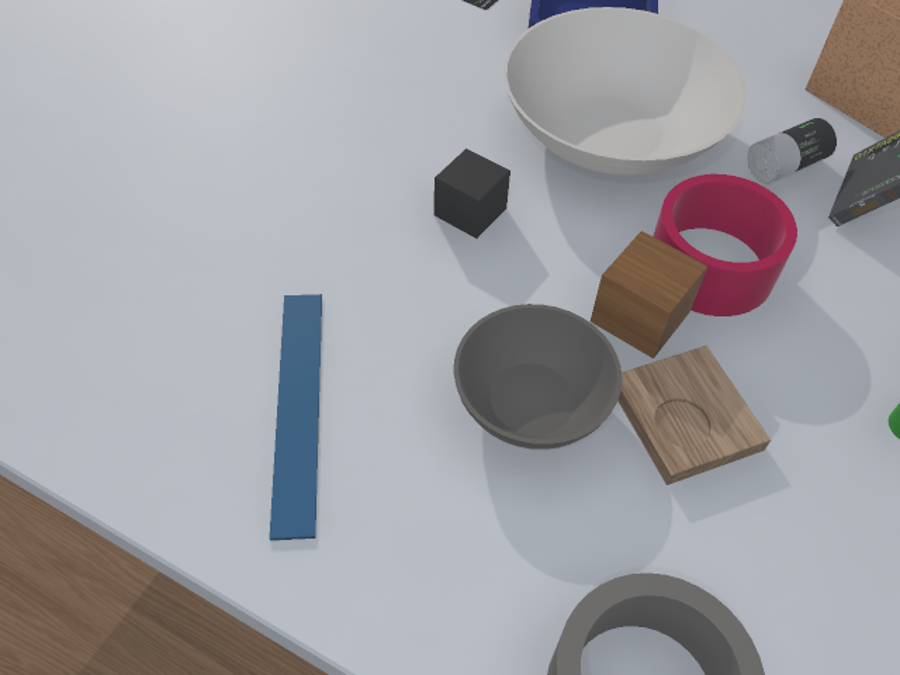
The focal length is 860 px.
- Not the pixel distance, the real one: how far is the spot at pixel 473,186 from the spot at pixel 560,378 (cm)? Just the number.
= 15
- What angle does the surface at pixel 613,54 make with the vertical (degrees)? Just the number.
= 41
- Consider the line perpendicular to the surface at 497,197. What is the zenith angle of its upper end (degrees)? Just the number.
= 90
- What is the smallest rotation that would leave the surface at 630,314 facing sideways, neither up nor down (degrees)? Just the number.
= 0
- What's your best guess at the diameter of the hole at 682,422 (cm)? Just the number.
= 3
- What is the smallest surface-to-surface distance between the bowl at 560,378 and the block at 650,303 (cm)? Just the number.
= 3
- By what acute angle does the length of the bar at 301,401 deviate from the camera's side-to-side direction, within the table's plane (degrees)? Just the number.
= 86
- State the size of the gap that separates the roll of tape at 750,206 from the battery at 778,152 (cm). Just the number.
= 5
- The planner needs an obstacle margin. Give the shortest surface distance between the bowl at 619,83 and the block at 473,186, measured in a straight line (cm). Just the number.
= 4
